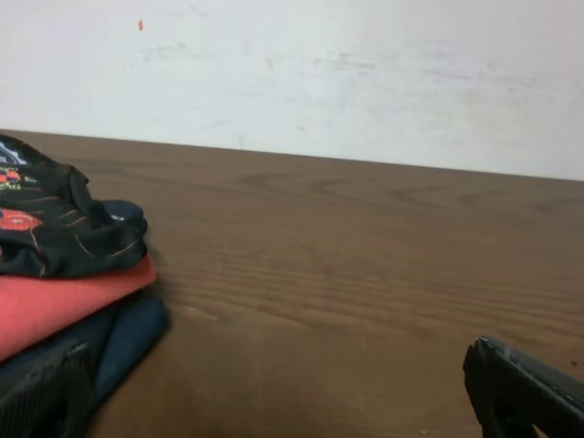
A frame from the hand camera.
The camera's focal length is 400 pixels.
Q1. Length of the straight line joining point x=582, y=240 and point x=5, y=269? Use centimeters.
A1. about 57.8 cm

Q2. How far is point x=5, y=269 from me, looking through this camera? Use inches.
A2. about 7.7 in

